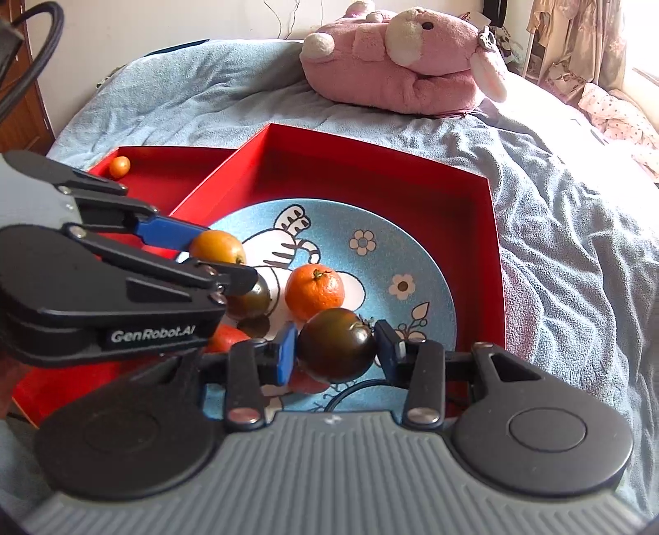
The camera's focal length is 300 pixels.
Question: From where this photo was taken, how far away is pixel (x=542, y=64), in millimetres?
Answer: Measured from the camera, pixel (x=542, y=64) is 1484 millimetres away.

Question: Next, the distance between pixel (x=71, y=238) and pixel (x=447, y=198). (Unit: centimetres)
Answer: The vector from pixel (x=71, y=238) to pixel (x=447, y=198) has a length of 30.0 centimetres.

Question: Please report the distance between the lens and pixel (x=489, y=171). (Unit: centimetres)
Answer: The z-distance from the camera to pixel (x=489, y=171) is 38.1 centimetres.

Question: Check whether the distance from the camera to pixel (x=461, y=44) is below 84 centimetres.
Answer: yep

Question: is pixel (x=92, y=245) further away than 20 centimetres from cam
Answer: nope

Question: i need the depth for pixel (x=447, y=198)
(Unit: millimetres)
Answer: Pixel (x=447, y=198) has a depth from the camera of 290 millimetres.

